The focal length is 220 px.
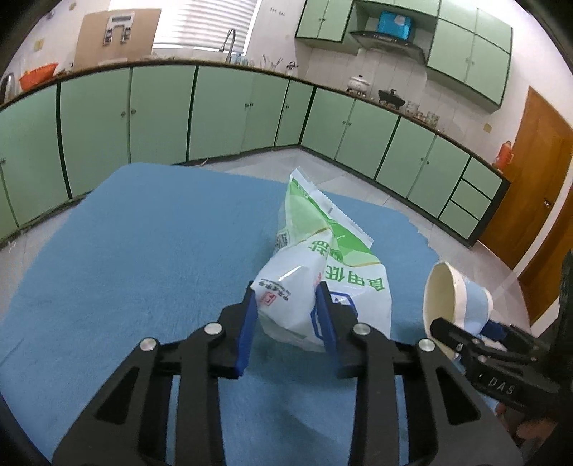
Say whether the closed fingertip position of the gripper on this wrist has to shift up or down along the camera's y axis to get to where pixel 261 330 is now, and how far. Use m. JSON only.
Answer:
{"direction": "down", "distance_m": 0.040}

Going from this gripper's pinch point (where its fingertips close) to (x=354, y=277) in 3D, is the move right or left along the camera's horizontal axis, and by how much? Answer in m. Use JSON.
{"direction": "right", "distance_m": 0.043}

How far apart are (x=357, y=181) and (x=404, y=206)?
1.642ft

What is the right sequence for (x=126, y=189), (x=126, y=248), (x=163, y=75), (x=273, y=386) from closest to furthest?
(x=273, y=386) < (x=126, y=248) < (x=126, y=189) < (x=163, y=75)

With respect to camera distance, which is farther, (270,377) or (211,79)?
(211,79)

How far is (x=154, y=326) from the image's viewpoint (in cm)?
13.6

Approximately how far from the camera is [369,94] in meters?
2.04

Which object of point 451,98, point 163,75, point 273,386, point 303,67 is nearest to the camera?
point 273,386

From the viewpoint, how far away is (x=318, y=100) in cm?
196.9

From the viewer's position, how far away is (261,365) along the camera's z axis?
0.14 m

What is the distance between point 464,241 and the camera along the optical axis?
1570 mm

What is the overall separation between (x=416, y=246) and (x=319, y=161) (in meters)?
2.01

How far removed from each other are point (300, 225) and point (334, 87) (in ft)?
9.34

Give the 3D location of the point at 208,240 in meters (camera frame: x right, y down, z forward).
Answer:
(-0.084, 0.005, 0.222)

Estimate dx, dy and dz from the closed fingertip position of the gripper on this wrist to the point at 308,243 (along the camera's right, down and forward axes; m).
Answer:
(0.012, -0.030, 0.006)

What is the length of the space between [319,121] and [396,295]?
88.32 inches

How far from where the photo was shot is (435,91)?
62.01 inches

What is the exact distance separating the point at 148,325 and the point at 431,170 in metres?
2.09

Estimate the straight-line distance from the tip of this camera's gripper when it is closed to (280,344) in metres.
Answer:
0.06

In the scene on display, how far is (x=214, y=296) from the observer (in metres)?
0.17

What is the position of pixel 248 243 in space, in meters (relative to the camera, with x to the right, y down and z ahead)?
(-0.043, 0.009, 0.233)

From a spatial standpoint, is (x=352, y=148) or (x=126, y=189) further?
(x=352, y=148)

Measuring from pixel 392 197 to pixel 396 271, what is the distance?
1891 mm

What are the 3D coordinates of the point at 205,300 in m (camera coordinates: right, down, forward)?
(-0.069, 0.054, 0.168)

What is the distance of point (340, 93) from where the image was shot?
1.80m

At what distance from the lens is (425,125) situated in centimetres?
145.8

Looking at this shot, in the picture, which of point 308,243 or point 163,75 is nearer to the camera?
point 308,243
